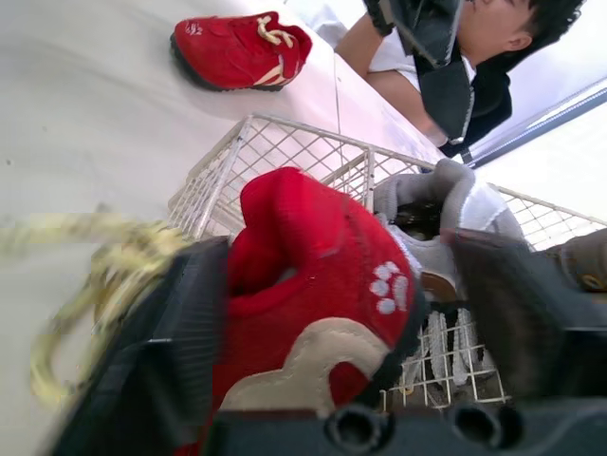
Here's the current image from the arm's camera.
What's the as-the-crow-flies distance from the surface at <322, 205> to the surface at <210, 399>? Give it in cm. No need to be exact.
6
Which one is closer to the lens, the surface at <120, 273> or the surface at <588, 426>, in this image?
surface at <588, 426>
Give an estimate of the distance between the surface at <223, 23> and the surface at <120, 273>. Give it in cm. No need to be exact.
34
